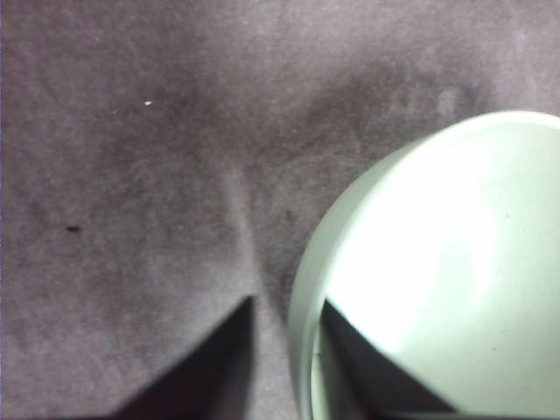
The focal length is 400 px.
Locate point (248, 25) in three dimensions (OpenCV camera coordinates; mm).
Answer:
(-13, -66, 142)

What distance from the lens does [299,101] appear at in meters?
0.151

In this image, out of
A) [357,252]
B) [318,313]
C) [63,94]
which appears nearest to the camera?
[318,313]

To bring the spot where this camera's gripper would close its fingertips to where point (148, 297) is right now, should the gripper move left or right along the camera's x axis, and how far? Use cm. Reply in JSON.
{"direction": "left", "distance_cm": 5.0}

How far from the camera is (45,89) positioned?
12.5 centimetres

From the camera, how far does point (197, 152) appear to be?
141mm

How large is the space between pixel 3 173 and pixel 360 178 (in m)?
0.115

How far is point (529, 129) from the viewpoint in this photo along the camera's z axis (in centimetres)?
12.0

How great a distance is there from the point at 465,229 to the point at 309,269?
7.9 centimetres

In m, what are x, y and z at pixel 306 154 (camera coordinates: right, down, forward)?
(0.008, -0.022, 0.154)

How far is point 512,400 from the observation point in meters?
0.151

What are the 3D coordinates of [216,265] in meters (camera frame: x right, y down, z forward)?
(-0.026, 0.020, 0.147)

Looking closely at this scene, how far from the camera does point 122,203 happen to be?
13.5 cm

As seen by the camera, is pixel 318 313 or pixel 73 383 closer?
pixel 318 313

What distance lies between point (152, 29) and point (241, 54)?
0.100 feet

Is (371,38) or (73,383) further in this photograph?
(371,38)

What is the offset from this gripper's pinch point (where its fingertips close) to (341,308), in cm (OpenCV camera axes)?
(1.9, 0.6, 2.2)

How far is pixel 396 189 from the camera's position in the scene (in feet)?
0.472

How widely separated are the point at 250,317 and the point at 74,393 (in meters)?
0.077

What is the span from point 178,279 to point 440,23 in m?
0.147

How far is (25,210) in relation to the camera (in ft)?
0.414

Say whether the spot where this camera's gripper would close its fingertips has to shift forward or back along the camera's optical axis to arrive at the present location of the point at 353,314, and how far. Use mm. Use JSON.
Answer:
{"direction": "forward", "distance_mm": 25}

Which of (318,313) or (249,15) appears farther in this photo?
(249,15)

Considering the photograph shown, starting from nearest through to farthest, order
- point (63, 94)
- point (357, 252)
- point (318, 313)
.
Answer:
point (318, 313) → point (63, 94) → point (357, 252)

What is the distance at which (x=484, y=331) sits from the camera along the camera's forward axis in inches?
6.37

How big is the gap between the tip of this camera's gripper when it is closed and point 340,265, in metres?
0.029

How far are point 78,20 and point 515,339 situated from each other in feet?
0.639
